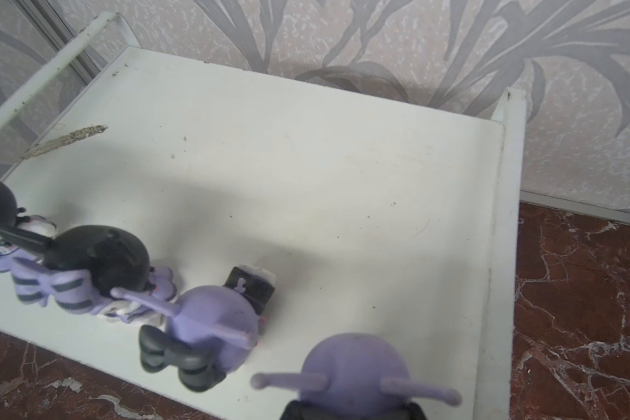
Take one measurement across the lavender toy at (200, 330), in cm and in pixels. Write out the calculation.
Physical span ≈ 3.5 cm
Opposite edges: (193, 288), (211, 387)
Span in pixels = √((211 - 193)² + (387 - 288)²) = 101 px
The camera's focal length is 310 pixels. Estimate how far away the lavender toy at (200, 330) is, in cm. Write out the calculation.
Distance = focal length · physical span / span in pixels = 310 · 3.5 / 101 = 10.7 cm
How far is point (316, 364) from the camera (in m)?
0.09
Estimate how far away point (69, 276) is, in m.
0.11
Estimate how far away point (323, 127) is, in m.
0.20
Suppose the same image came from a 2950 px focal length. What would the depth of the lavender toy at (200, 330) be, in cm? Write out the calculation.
Distance = focal length · physical span / span in pixels = 2950 · 3.5 / 101 = 102.2 cm
